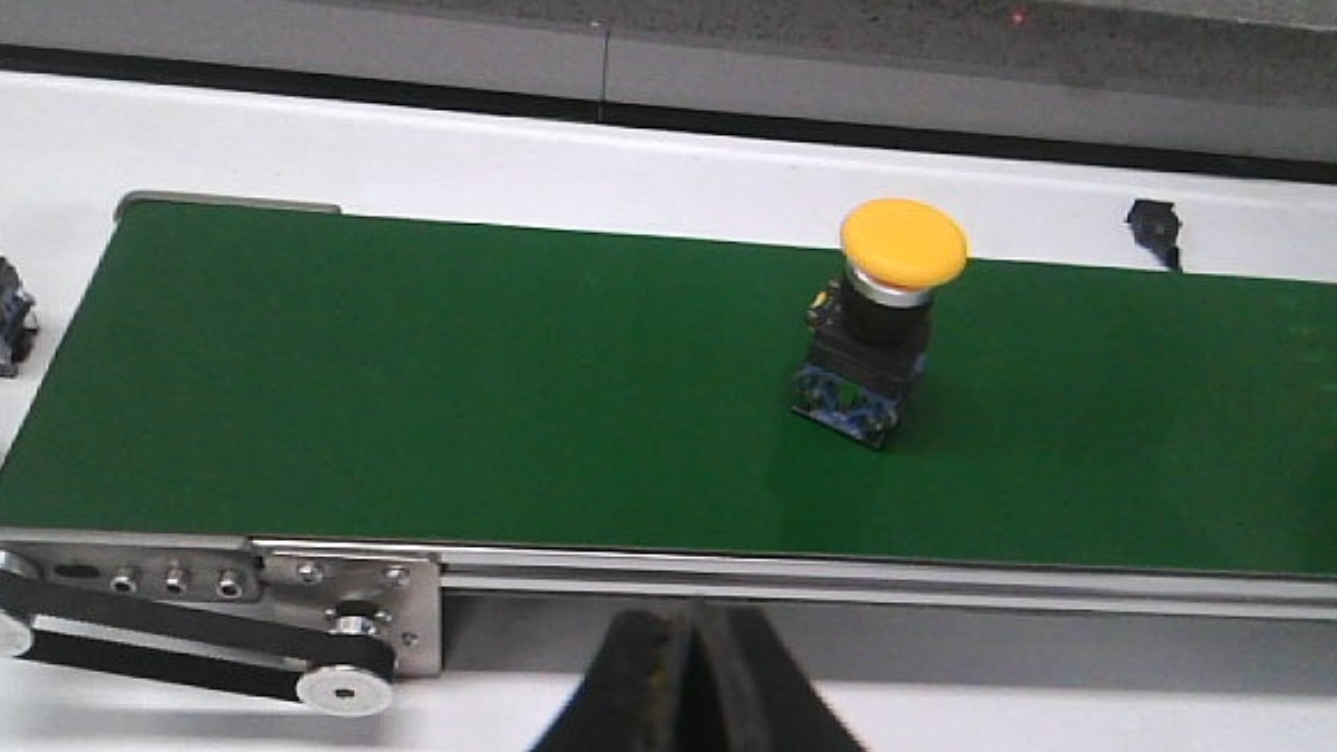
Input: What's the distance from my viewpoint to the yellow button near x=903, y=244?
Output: Maybe 13.1 in.
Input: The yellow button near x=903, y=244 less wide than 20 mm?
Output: Nope.
